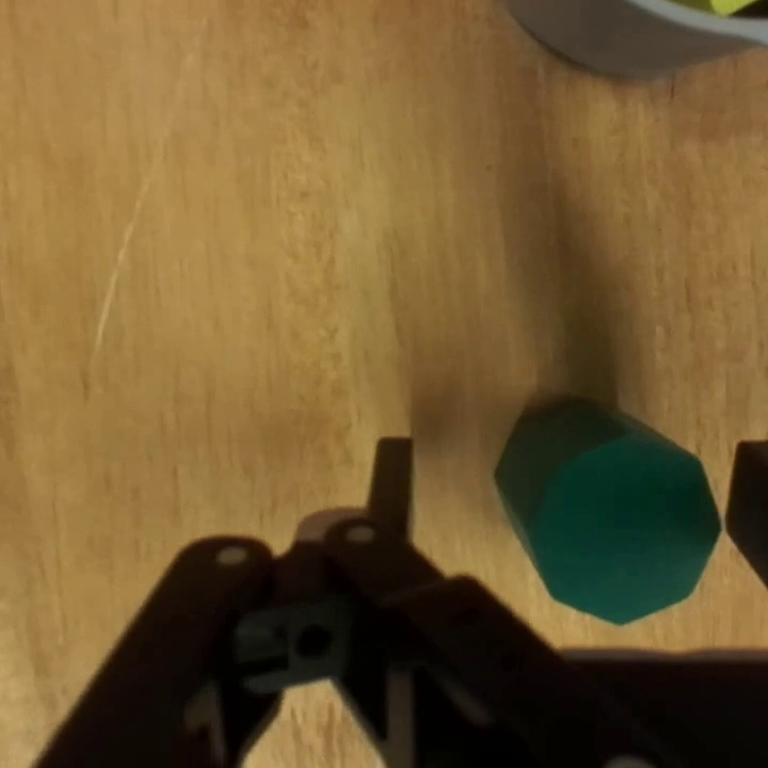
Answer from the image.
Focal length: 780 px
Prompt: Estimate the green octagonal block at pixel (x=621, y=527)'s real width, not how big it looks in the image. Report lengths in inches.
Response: 2.0 in

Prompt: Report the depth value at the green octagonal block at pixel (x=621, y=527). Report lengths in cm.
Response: 15.1 cm

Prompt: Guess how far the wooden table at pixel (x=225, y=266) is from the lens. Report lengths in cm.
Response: 17.7 cm

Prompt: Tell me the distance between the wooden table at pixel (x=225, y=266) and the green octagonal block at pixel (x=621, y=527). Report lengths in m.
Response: 0.103 m

